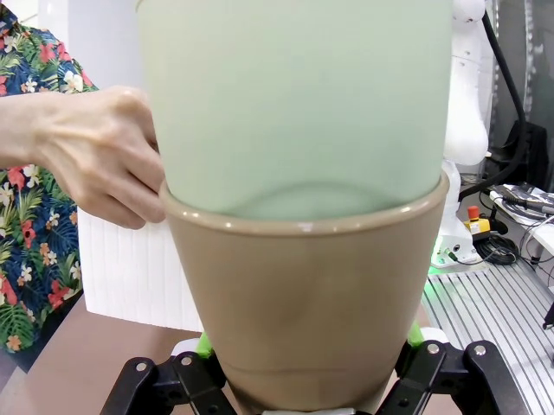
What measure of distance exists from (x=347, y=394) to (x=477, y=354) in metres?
0.045

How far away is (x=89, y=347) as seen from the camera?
1.270 ft

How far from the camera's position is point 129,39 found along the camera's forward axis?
6.489 feet

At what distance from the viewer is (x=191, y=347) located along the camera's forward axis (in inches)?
4.18

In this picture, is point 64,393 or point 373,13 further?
point 64,393

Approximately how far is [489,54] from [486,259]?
3.492 meters

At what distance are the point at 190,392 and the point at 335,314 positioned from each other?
53 millimetres

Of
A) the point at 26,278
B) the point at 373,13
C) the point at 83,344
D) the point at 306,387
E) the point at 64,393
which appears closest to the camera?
the point at 373,13

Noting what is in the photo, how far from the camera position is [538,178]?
6.282 ft

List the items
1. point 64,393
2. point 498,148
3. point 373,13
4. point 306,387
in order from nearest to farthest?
point 373,13, point 306,387, point 64,393, point 498,148

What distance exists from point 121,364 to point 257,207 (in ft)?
1.412

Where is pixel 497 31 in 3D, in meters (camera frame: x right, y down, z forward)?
(2.651, -2.190, 2.657)

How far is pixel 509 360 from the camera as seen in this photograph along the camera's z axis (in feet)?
1.527

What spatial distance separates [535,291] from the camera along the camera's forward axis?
0.632 m

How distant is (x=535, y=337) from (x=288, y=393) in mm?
745

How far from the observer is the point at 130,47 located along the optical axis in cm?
201.9

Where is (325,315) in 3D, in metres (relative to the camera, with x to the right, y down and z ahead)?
(0.011, 0.024, 0.070)

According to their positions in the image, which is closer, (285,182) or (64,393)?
(285,182)

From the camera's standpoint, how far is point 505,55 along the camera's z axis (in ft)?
8.631

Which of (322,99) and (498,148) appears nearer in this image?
(322,99)

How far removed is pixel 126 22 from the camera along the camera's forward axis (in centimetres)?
189.2

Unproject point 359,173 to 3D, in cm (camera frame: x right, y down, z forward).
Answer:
(1.6, -0.8, 6.0)

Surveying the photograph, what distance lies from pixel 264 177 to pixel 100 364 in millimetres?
453
